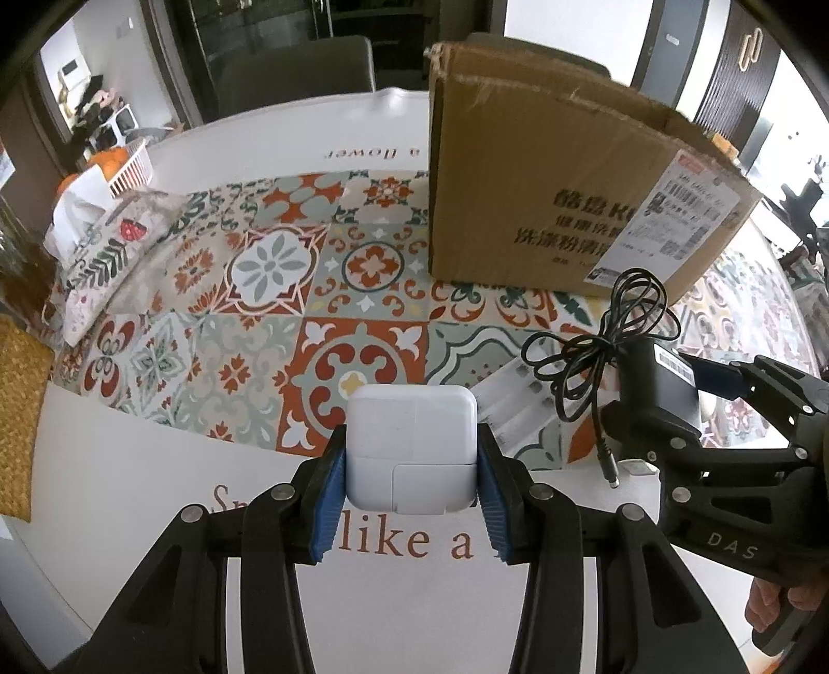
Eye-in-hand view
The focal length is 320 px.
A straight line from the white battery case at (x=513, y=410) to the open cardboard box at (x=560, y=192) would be 13 cm long.
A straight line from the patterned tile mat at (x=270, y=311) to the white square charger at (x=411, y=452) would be 19 cm long.
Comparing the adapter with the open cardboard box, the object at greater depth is the open cardboard box.
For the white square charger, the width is 4 cm.
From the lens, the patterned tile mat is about 23 cm away.
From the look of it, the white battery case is 19 cm from the camera.
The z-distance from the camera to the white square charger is 10 cm.
